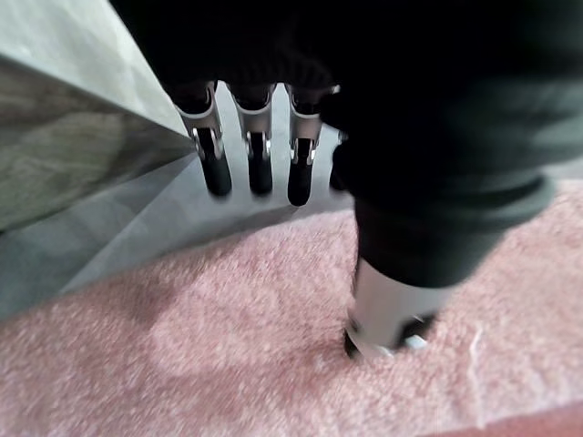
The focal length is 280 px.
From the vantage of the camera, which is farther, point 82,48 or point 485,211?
point 82,48

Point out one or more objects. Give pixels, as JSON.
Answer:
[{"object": "pink towel", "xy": [229, 346]}]

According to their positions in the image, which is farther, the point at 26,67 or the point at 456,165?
the point at 26,67

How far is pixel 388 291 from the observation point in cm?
9.2

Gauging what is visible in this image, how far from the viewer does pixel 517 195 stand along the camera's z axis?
0.197 ft

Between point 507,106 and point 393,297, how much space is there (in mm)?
61

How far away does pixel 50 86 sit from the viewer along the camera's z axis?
95 millimetres

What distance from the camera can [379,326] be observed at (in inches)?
4.22

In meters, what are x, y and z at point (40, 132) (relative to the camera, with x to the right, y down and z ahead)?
(-0.103, -0.041, 0.114)

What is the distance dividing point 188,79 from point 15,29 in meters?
0.050

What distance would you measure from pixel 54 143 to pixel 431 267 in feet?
0.517

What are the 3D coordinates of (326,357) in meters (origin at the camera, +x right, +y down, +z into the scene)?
(0.014, 0.058, 0.136)

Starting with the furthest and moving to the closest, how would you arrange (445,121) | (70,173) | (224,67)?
(70,173) → (224,67) → (445,121)

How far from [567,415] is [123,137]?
0.256 metres

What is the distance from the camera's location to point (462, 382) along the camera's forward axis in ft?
0.449

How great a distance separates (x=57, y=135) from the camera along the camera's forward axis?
120 millimetres

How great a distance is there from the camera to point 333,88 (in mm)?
81

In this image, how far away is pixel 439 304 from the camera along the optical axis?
0.303 ft
